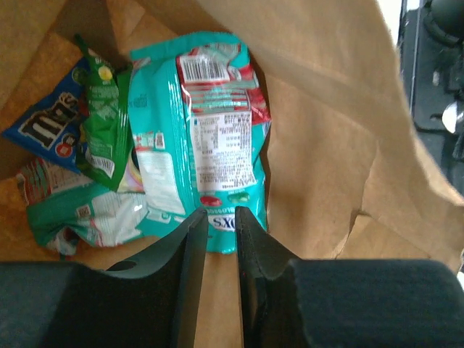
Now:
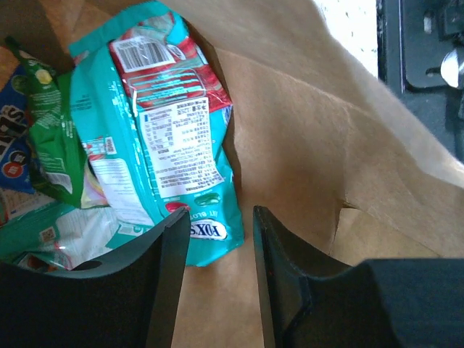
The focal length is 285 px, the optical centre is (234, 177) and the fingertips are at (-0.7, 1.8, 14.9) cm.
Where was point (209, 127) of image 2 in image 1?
[250, 137]
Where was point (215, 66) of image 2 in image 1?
[263, 88]
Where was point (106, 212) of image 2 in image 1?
[138, 198]
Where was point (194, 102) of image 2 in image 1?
[240, 114]
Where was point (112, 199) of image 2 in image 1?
[149, 187]
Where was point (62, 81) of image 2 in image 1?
[121, 79]
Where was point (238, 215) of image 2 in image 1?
[264, 213]
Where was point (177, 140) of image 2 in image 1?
[221, 144]
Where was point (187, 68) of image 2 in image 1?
[239, 86]
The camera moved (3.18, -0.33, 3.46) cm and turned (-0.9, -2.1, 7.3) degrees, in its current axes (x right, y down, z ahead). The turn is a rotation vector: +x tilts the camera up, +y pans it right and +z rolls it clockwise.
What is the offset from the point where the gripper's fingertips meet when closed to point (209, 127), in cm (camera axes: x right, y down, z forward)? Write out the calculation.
Same point in image 1: (250, 137)
Lens distortion: small
Corrected for the turn = (250, 137) rotated by (0.9, 2.1, -7.3) degrees = (255, 130)
Parallax in x = 255 - 209 = 46 px
Pixels from centre = 255 - 234 = 21 px
Depth = (focal length · move right - pixels from centre · move ahead) / parallax = (285 · 3.18 - 21 · 3.46) / 46 = (906.3 - 72.66) / 46 = 833.64 / 46 = 18.1 cm
Right of the camera = (x - centre x) · depth / focal length = (209 - 234) · 18.1 / 285 = -1.6 cm
Down from the camera = (y - centre y) · depth / focal length = (127 - 177) · 18.1 / 285 = -3.2 cm
From the fingertips = (right, down, depth) - fingertips = (-1.6, -3.2, 18.1) - (-0.7, 1.8, 14.9) = (-0.9, -5.0, 3.2) cm
Between the fingers? no
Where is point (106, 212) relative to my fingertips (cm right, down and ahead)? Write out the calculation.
Same point in image 1: (138, 198)
Lens distortion: small
Corrected for the turn = (138, 198) rotated by (0.9, 2.1, -7.3) degrees = (153, 205)
Parallax in x = 153 - 106 = 47 px
Pixels from centre = 153 - 234 = -81 px
Depth = (focal length · move right - pixels from centre · move ahead) / parallax = (285 · 3.18 - (-81) · 3.46) / 47 = (906.3 - (-280.26)) / 47 = 1186.56 / 47 = 25.2 cm
Right of the camera = (x - centre x) · depth / focal length = (106 - 234) · 25.2 / 285 = -11.3 cm
Down from the camera = (y - centre y) · depth / focal length = (212 - 177) · 25.2 / 285 = 3.1 cm
From the fingertips = (right, down, depth) - fingertips = (-11.3, 3.1, 25.2) - (-0.7, 1.8, 14.9) = (-10.6, 1.3, 10.3) cm
Between the fingers? no
